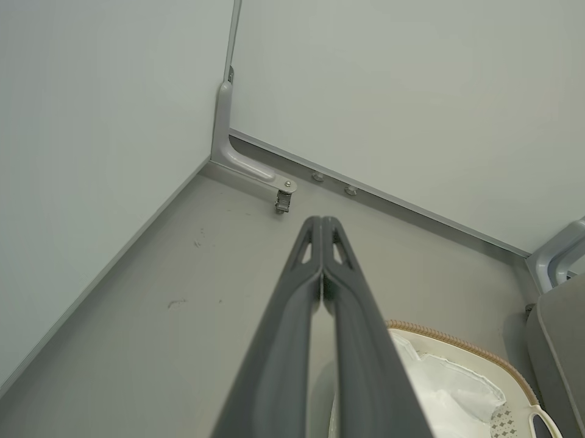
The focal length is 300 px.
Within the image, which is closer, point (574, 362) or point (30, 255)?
point (30, 255)

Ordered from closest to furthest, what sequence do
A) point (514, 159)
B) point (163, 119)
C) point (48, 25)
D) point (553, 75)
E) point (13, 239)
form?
point (48, 25) → point (13, 239) → point (163, 119) → point (553, 75) → point (514, 159)

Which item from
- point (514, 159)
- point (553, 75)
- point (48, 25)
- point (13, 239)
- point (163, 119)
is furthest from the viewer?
point (514, 159)

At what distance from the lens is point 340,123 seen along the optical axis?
641mm

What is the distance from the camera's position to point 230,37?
47.7cm

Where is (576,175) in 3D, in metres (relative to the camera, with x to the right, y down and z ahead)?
(0.619, -0.095, 0.595)

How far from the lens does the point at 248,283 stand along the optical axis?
549 mm

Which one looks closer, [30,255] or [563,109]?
[30,255]

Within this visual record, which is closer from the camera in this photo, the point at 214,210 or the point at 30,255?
the point at 30,255

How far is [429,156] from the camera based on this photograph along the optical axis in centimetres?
64.6

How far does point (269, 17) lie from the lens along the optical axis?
0.534 meters

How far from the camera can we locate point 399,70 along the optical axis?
54.5 cm

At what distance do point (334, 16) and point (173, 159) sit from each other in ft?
1.225

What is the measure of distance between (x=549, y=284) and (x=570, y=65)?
0.517 meters

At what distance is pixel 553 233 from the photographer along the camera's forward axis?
69.9 centimetres

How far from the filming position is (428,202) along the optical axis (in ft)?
2.397

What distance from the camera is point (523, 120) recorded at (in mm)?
551

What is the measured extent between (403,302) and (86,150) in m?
0.587

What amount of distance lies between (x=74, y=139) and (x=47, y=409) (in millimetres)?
326

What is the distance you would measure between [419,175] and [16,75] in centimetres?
68.5

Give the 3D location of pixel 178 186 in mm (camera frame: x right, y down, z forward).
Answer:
(-199, -58, 537)

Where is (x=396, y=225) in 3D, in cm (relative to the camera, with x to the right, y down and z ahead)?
(27.3, 1.7, 77.2)

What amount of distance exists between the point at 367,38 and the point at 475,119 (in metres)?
0.272
